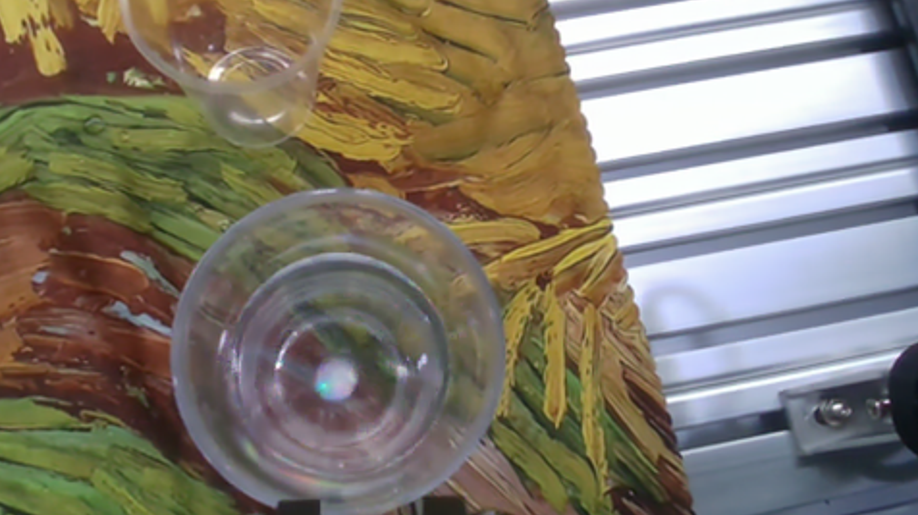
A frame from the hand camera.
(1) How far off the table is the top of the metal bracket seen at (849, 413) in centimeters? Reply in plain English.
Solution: It reaches 2.1 cm.
